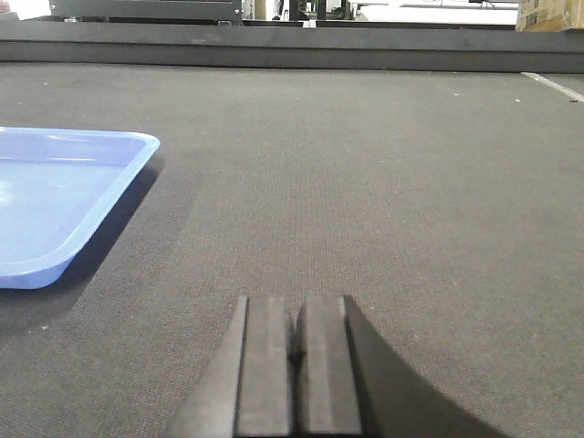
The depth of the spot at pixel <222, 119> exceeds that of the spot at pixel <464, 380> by 416 mm.
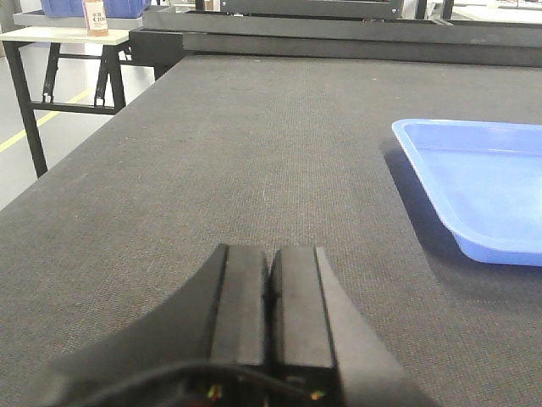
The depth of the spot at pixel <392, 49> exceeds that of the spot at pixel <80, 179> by 527 mm.
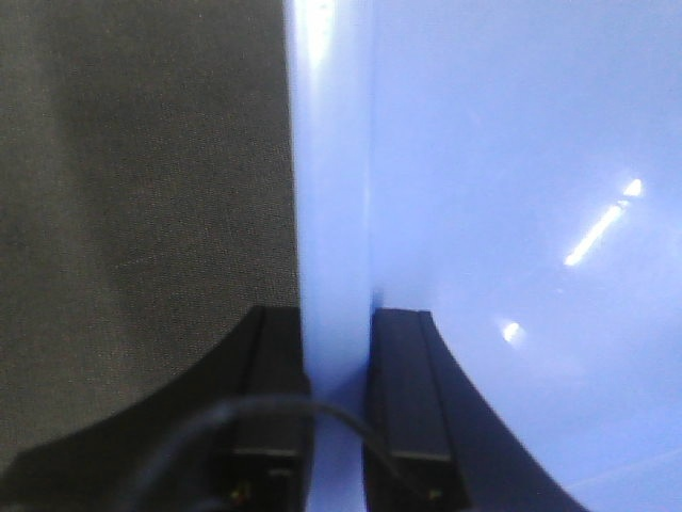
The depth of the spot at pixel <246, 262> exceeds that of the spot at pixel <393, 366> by 248 mm.
